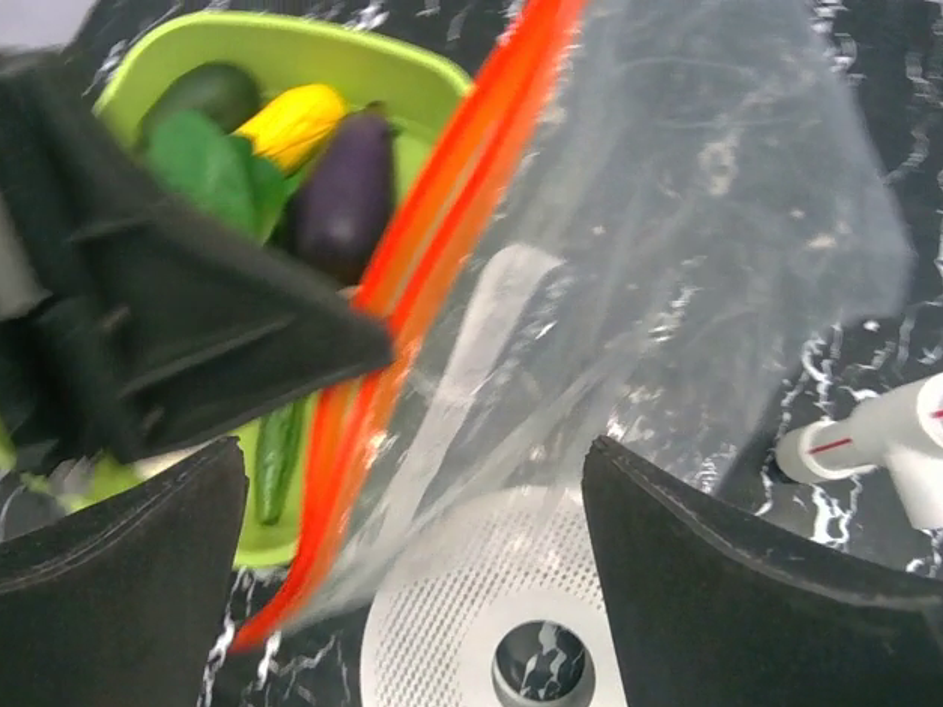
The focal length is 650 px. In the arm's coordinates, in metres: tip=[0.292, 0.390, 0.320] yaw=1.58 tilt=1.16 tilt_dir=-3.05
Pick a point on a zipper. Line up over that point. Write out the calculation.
Zipper: pixel (429, 256)
Where the gripper would land: (473, 511)
Error right in the picture ≈ 0.006 m (measured parallel to the ground, though from here the point appears left of the landing spot)
Error up in the picture ≈ 0.061 m
Picture right, in the arm's axes = (cos(yaw), sin(yaw)) = (cos(1.58), sin(1.58)) = (-0.009, 1.000)
Picture up, in the arm's axes = (-sin(yaw), cos(yaw)) = (-1.000, -0.009)
Move = error right × picture right + error up × picture up = 0.006 × (-0.009, 1.000) + 0.061 × (-1.000, -0.009) = (-0.061, 0.005) m
New position = tip + move = (0.292, 0.390) + (-0.061, 0.005) = (0.231, 0.395) m
Distance to move = √((-0.061)² + 0.005²) = 0.061 m
Lined up to begin with (within 0.02 m)? 0.061 ≥ 0.02, so no
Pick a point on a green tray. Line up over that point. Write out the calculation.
Green tray: pixel (384, 68)
Where the gripper would land: (473, 511)
Error right in the picture ≈ -0.053 m
Error up in the picture ≈ 0.303 m
Picture right, in the arm's axes = (cos(yaw), sin(yaw)) = (cos(1.58), sin(1.58)) = (-0.009, 1.000)
Picture up, in the arm's axes = (-sin(yaw), cos(yaw)) = (-1.000, -0.009)
Move = error right × picture right + error up × picture up = -0.053 × (-0.009, 1.000) + 0.303 × (-1.000, -0.009) = (-0.303, -0.056) m
New position = tip + move = (0.292, 0.390) + (-0.303, -0.056) = (-0.011, 0.334) m
Distance to move = √((-0.303)² + (-0.056)²) = 0.308 m
Lined up to begin with (within 0.02 m)? 0.308 ≥ 0.02, so no
